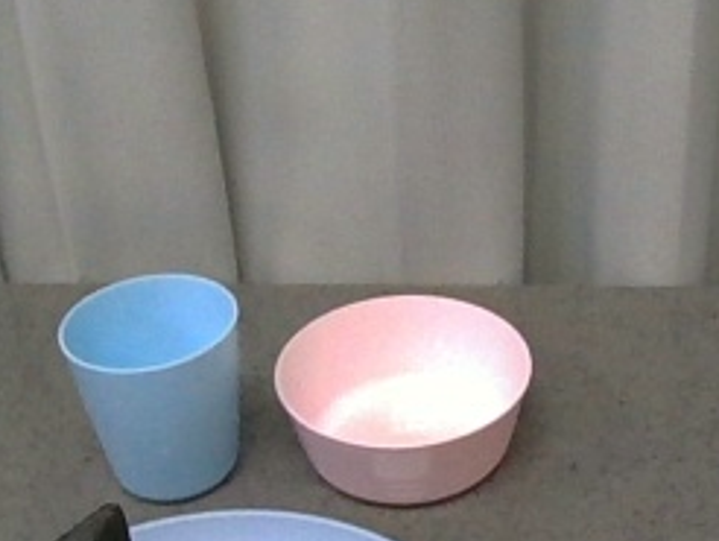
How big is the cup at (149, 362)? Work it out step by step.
Actual span ≈ 10.5 cm
Endpoints: (149, 276), (149, 498)
Span in the image = 498 - 276 = 222 px
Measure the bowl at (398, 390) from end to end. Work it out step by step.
Actual span ≈ 11.4 cm
Endpoints: (282, 400), (518, 400)
Span in the image = 518 - 282 = 236 px
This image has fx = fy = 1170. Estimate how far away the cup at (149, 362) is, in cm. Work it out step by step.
Depth = focal length · actual span / span in the image = 1170 · 10.5 / 222 = 55.3 cm
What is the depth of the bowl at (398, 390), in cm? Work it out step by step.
Depth = focal length · actual span / span in the image = 1170 · 11.4 / 236 = 56.5 cm
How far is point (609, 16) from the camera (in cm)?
63.3
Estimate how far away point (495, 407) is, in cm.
57.1
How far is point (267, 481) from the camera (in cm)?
55.2
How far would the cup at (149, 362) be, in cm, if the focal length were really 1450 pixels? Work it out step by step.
Depth = focal length · actual span / span in the image = 1450 · 10.5 / 222 = 68.6 cm
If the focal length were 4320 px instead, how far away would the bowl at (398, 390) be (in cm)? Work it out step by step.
Depth = focal length · actual span / span in the image = 4320 · 11.4 / 236 = 208.7 cm
